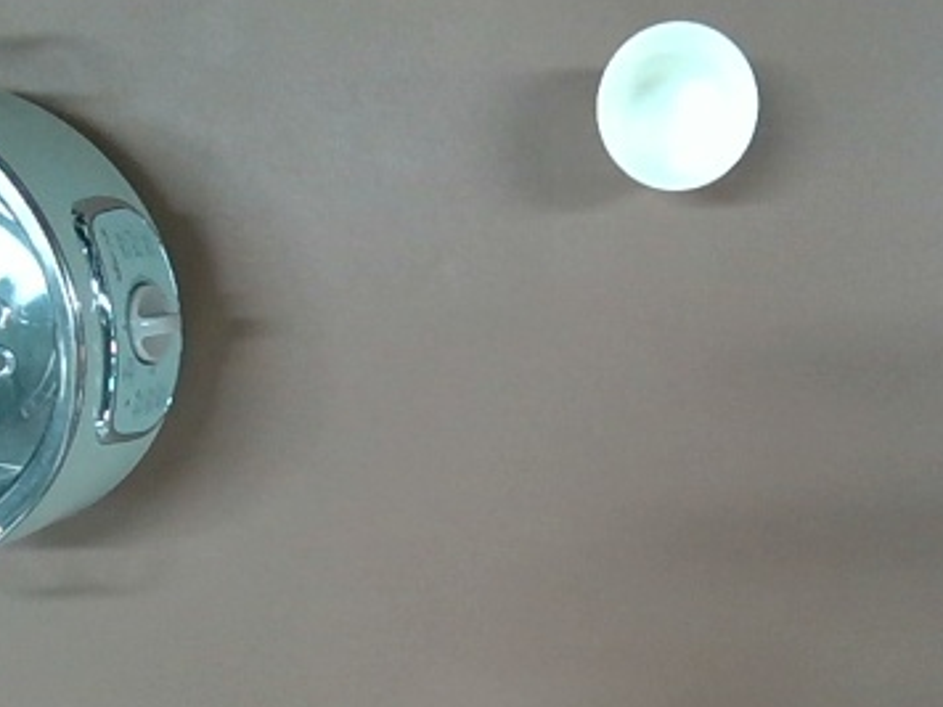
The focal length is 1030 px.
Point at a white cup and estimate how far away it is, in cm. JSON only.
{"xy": [676, 91], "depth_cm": 55.8}
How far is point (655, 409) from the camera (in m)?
0.607
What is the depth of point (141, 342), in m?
0.503
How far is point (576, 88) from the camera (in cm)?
56.6
